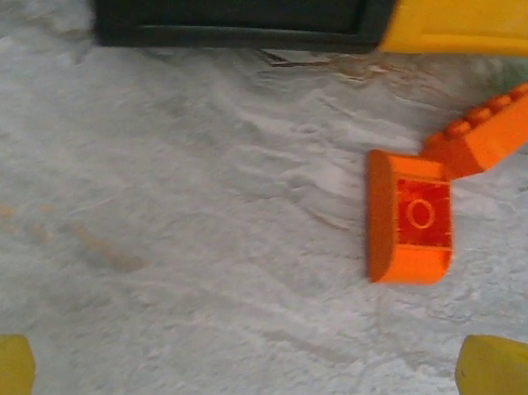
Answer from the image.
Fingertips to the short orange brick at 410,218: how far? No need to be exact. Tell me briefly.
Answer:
Looks like 5 inches.
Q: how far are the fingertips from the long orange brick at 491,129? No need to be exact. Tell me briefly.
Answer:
About 7 inches.
